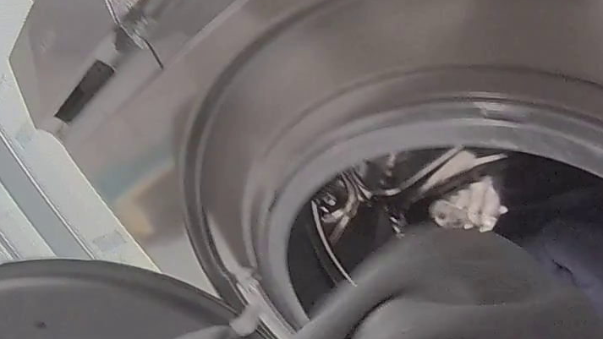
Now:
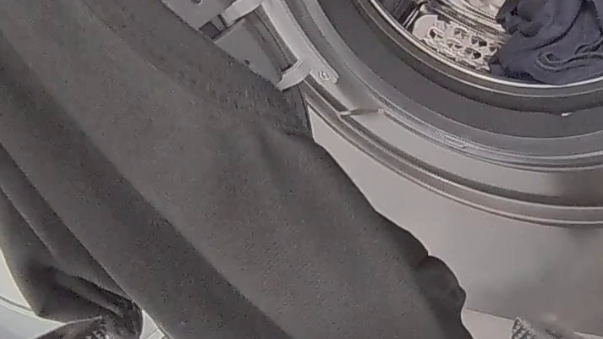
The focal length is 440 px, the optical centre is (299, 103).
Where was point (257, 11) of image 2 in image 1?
[257, 327]
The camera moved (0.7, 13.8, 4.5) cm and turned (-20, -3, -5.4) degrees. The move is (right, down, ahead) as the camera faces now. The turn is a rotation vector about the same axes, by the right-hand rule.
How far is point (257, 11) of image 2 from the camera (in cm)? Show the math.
Match in image 1: (257, 327)
Lens distortion: too large to triangulate
Estimated depth: about 37.6 cm
